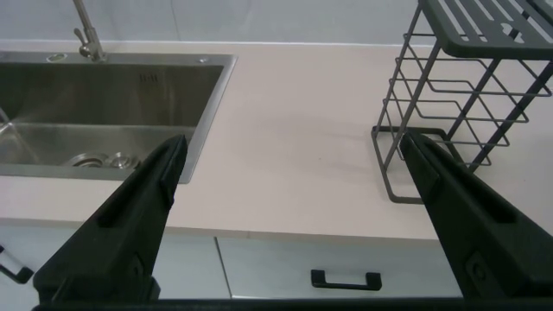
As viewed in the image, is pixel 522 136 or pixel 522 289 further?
pixel 522 136

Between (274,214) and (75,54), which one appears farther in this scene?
(75,54)

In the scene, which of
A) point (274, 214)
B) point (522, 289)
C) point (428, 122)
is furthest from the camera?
point (428, 122)

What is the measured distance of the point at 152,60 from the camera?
2.134 ft

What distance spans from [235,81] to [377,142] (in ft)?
1.025

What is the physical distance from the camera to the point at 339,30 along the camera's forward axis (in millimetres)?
728

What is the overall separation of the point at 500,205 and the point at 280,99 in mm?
470

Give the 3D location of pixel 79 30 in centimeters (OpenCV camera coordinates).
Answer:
(-42.1, -27.9, 60.0)

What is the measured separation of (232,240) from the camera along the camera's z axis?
1.164 feet

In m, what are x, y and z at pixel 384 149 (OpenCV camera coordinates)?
(0.166, -0.016, 0.426)

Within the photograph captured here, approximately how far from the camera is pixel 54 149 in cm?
65.6

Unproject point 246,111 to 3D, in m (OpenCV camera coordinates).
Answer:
(-0.051, -0.088, 0.504)

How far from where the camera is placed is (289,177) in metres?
0.387

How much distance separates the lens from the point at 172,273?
43.9 cm

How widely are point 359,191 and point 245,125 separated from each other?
0.213 metres

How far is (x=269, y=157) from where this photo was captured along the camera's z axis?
0.415 meters

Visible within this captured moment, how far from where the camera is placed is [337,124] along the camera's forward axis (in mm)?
474

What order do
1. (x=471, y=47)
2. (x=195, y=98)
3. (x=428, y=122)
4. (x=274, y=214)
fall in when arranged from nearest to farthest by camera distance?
(x=471, y=47) → (x=274, y=214) → (x=428, y=122) → (x=195, y=98)

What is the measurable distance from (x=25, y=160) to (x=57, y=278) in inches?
29.89

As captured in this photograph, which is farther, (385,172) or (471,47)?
(385,172)

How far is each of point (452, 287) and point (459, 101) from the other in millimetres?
333

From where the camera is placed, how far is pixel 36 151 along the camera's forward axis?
652 millimetres

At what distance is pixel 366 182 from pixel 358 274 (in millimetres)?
140
